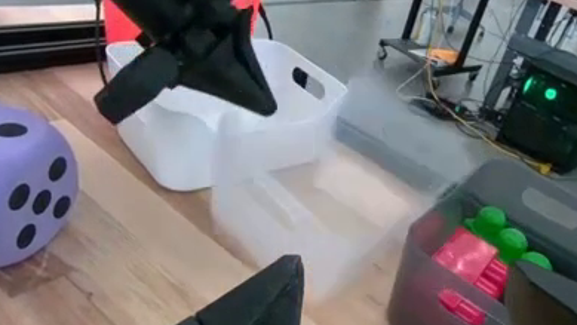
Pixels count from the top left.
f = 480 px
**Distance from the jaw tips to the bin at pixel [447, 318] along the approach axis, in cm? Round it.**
17 cm

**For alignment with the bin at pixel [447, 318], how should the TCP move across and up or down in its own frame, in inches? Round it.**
right: 2 in, down: 5 in

